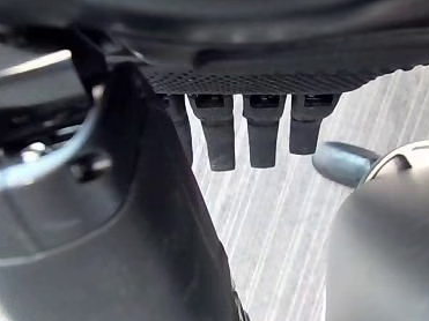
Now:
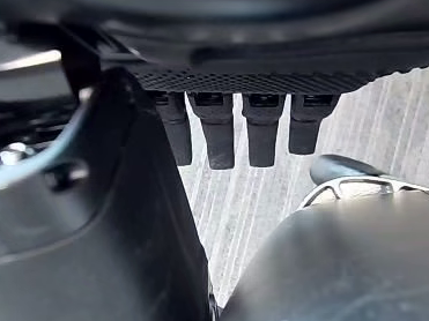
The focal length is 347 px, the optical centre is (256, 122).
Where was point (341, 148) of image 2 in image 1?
[344, 136]
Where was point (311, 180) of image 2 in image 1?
[313, 166]
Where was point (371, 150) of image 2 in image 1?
[374, 141]
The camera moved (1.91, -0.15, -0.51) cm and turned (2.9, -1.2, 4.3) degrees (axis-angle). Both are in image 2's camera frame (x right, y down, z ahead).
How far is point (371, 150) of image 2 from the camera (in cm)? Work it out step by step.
Match in image 1: (374, 141)
Lens distortion: small
With the camera's turn undone = (374, 141) rotated by (-2.9, 1.2, -4.3) degrees = (384, 150)
Shift in x = 384 - 371 = 13 px
Pixels from centre = 384 - 256 = 128 px
Depth = (focal length · move right - pixels from centre · move ahead) / shift = (347 · 1.91 - 128 · (-0.51)) / 13 = (662.77 - (-65.28)) / 13 = 728.05 / 13 = 56.0 cm
